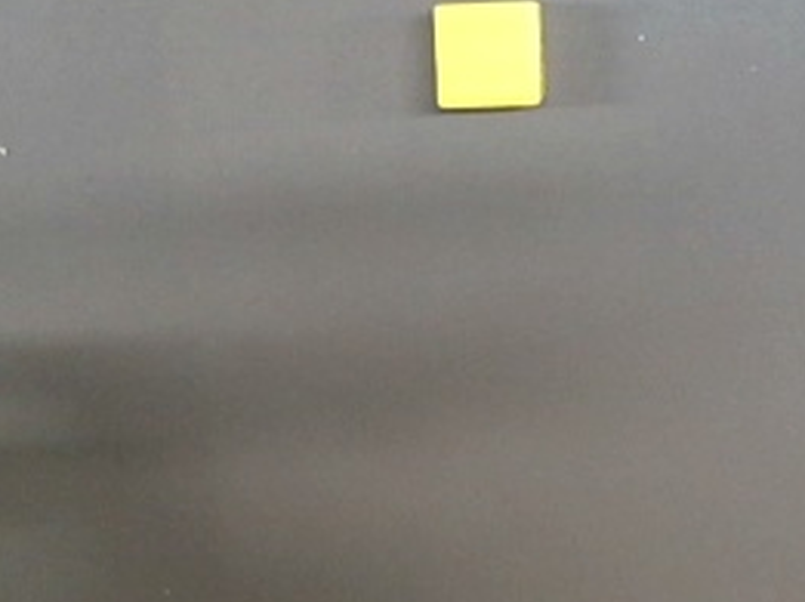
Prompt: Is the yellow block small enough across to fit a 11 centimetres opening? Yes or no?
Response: Yes

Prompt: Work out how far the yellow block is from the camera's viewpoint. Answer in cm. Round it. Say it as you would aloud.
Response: Fifty-nine centimetres

